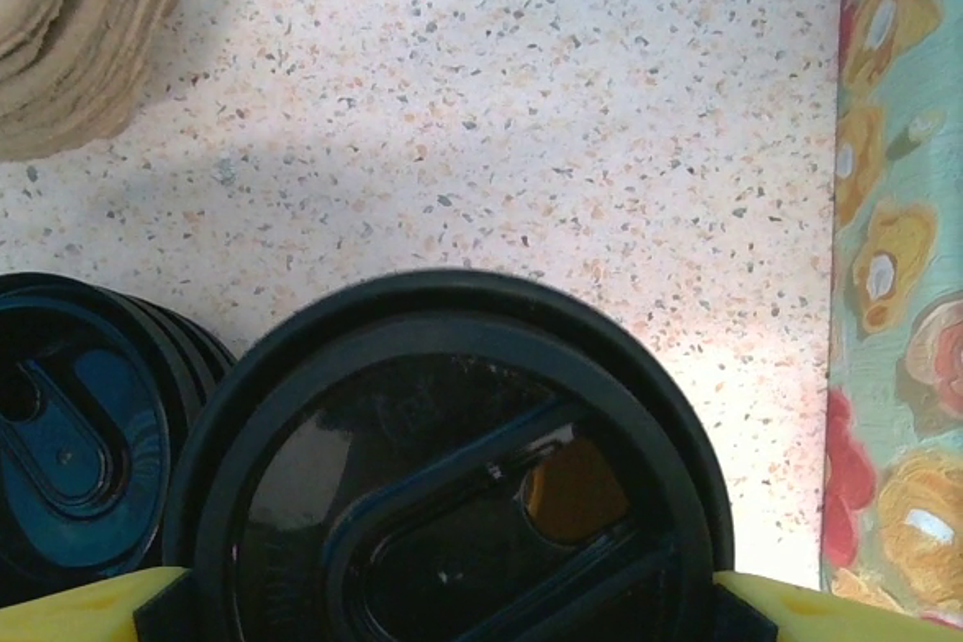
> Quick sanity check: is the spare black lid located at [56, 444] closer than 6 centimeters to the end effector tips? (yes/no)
no
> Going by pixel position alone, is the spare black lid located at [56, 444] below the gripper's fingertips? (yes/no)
no
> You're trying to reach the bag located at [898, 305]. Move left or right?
right
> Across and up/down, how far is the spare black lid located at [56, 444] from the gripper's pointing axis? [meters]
left: 0.103 meters, down: 0.021 meters
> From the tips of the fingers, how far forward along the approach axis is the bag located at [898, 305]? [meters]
about 0.100 meters
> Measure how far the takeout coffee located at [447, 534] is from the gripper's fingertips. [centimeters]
about 1.3 centimeters
